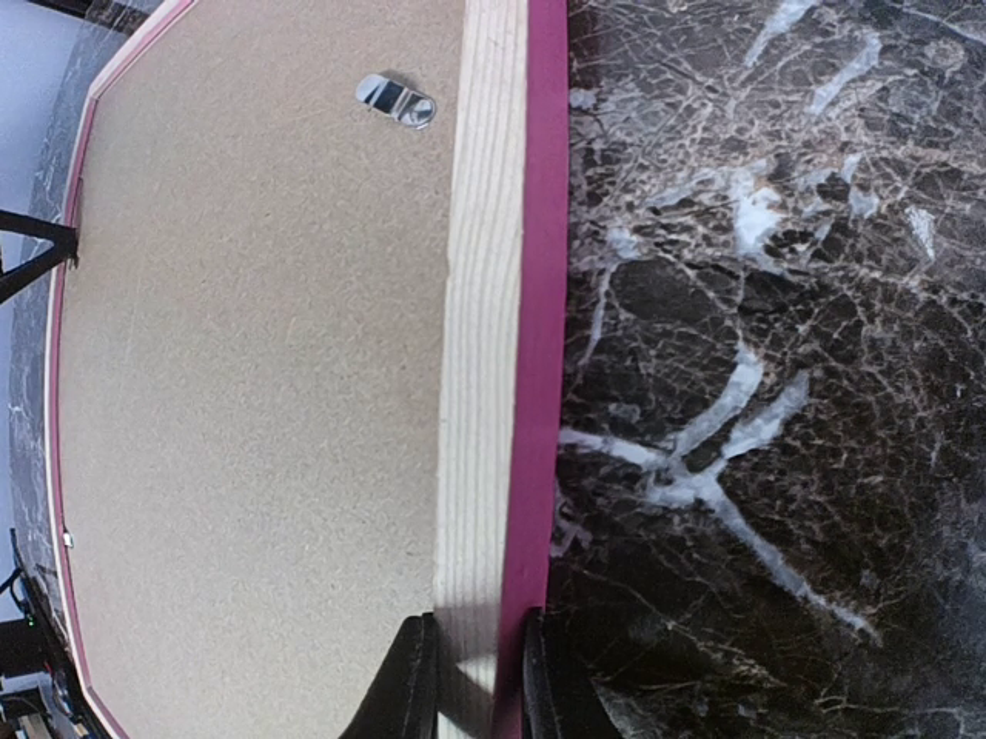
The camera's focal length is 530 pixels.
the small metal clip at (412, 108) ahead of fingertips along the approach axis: 6.2 cm
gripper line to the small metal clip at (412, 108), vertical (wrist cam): up: 9.4 cm
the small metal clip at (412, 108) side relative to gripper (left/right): left
